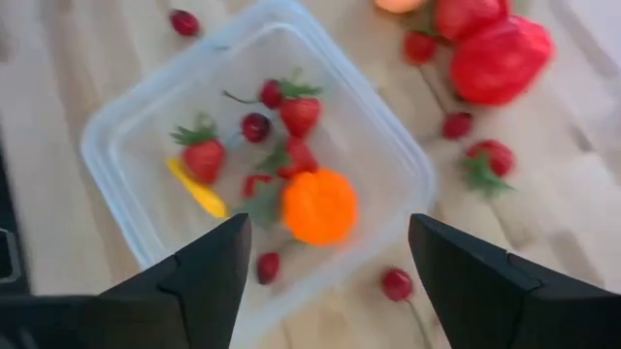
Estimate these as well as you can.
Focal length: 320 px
> Drag the red pepper near (503, 56) horizontally toward the nearest side edge of the frame. Which of its sides is at the back, right or left?
left
> In the camera's view, should the gripper head right or left to get from the red pepper near (503, 56) to the cherry near (255, 122)?
left
